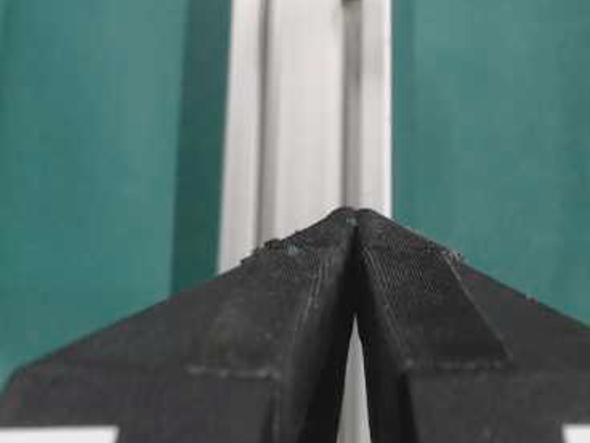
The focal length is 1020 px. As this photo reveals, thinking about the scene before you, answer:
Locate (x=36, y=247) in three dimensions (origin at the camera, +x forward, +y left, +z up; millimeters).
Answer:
(370, 93, -9)

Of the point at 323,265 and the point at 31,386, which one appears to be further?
the point at 323,265

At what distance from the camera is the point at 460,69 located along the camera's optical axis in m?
0.386

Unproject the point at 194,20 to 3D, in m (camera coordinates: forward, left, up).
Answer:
(0.402, 0.039, 0.079)

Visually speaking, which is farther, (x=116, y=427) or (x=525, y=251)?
(x=525, y=251)

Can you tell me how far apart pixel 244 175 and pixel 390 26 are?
0.083 m

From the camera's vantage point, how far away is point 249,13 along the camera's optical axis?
0.395 metres

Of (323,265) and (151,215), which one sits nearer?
(323,265)

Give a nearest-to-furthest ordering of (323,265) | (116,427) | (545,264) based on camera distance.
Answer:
(116,427), (323,265), (545,264)

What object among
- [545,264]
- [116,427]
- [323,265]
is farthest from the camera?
[545,264]

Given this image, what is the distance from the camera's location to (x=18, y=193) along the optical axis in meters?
0.377

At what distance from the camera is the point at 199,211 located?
37.4cm

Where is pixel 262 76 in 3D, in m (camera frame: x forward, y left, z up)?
(0.383, 0.012, 0.055)

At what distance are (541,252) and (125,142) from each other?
0.158m

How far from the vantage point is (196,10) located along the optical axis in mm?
403

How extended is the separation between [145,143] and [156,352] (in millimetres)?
323

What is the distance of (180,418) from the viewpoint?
2.27 inches

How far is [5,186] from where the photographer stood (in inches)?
14.89

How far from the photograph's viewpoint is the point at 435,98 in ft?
1.253

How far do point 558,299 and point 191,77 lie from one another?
0.160 meters

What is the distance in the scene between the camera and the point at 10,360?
35.7cm

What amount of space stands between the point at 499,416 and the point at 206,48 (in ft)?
1.155

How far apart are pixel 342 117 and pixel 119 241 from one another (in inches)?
3.65
